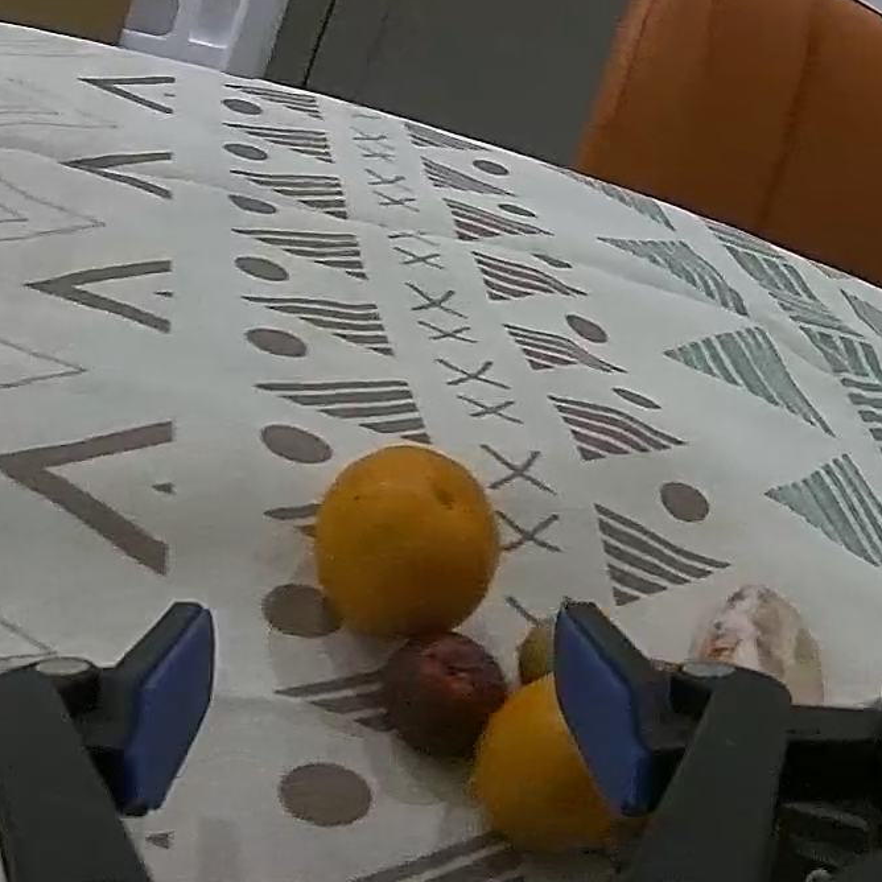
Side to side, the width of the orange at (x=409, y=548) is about 4 cm.
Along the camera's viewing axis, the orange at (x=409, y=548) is 20 cm out.
